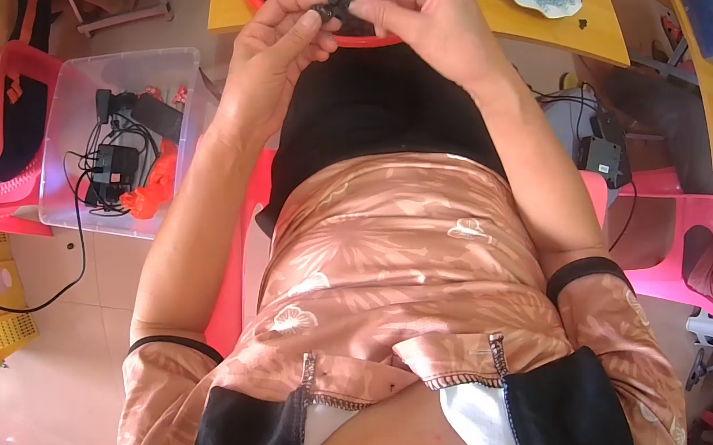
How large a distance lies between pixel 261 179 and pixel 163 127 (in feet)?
0.89

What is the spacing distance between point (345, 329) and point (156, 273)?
0.594 ft

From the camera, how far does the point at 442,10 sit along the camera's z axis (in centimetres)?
19.8

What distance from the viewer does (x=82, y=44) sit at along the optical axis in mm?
702

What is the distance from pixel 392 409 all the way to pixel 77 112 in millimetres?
706

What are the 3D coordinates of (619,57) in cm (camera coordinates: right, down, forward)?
(41.5, -24.7, 37.5)

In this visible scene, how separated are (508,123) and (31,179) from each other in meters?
0.80

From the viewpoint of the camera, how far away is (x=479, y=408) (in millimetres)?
161

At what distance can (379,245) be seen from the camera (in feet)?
0.90

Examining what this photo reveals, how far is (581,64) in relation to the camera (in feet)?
2.86

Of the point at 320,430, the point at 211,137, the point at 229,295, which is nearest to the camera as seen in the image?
the point at 320,430

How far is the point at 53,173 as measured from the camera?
441 millimetres

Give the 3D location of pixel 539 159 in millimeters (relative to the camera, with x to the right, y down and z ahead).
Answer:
(152, -50, 255)

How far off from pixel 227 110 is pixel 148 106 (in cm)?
41.5

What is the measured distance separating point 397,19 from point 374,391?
243 millimetres

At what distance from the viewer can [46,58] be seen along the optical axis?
0.40 metres

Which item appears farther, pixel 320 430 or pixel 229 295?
pixel 229 295

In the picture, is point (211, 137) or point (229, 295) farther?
point (229, 295)

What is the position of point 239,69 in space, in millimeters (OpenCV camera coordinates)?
(-90, -118, 238)

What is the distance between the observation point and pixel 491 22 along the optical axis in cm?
35.2

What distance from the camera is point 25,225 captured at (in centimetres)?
68.4

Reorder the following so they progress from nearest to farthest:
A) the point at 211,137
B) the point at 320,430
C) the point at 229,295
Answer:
1. the point at 320,430
2. the point at 211,137
3. the point at 229,295
